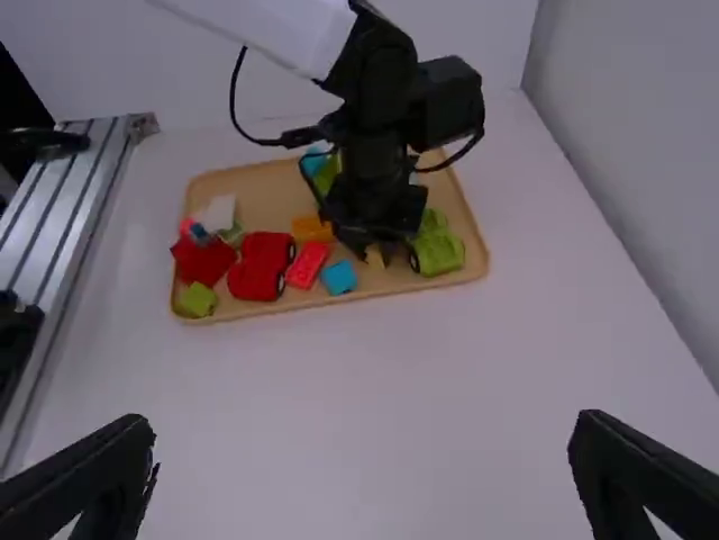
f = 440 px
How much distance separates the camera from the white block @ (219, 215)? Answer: 0.561 metres
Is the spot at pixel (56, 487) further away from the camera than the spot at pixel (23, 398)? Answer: no
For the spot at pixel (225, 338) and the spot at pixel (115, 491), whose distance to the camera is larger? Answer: the spot at pixel (225, 338)
